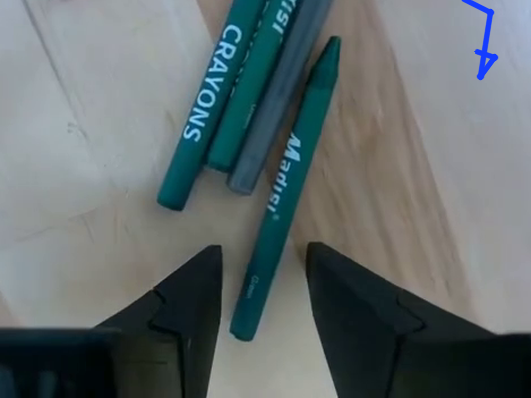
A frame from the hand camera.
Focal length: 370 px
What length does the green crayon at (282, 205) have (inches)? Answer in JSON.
{"estimate_in": 3.5}

